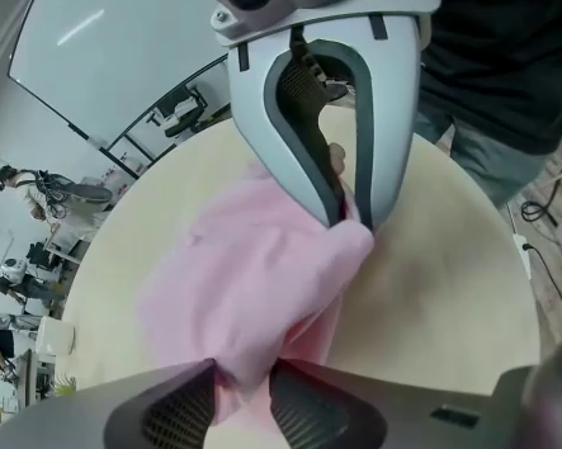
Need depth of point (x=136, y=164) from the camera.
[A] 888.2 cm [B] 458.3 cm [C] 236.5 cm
C
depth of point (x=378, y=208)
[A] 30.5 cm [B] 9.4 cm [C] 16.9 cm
B
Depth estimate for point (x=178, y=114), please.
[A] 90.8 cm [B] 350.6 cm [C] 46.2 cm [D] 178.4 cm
D
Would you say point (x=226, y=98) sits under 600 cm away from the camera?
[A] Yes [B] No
A
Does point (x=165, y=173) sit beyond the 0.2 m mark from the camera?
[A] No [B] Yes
B
